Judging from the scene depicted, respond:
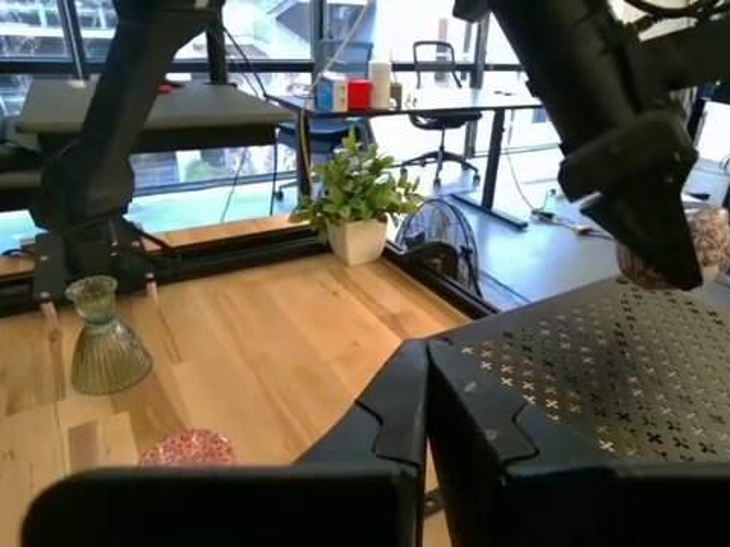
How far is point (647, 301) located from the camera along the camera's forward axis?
0.336 meters

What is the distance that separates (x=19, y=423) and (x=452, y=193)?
3.534m

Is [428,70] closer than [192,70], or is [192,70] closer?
[192,70]

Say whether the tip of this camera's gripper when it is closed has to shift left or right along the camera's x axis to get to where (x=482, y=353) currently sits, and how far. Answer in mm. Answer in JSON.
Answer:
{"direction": "right", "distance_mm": 52}

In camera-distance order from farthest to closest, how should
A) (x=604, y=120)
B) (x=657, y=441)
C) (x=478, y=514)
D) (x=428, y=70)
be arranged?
(x=428, y=70) → (x=604, y=120) → (x=657, y=441) → (x=478, y=514)

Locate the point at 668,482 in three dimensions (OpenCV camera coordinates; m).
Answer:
(0.021, 0.015, 0.034)

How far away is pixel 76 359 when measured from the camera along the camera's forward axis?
453mm

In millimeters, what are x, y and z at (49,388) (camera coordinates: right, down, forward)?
(-280, 102, 446)

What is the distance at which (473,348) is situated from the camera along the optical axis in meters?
0.281

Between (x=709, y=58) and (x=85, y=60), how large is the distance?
11.810ft

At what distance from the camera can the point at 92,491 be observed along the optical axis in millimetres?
35

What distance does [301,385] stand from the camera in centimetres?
45.7

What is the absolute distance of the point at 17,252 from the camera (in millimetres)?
677

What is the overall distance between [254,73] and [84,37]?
1.014m

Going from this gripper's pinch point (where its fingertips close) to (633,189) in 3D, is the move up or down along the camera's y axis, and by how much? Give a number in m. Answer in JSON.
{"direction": "up", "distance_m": 0.064}

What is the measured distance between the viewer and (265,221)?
31.96 inches

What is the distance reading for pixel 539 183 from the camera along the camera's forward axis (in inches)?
161.57

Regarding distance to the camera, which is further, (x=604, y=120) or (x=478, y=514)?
(x=604, y=120)

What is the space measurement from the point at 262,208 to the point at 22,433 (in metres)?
3.009

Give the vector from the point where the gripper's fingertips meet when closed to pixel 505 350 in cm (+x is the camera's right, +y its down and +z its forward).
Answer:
(6.6, 2.5, 17.2)

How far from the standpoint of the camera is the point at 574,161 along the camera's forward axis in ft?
0.875

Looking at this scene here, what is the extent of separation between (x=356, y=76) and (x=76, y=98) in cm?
160.3

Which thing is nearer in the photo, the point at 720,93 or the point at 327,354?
the point at 327,354

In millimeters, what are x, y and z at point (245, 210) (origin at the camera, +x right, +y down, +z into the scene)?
(-781, -415, 3278)

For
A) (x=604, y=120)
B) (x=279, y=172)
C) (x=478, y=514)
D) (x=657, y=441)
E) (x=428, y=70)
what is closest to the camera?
(x=478, y=514)

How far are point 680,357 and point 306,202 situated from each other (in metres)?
0.492

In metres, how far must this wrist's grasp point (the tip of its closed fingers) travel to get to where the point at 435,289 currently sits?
0.527
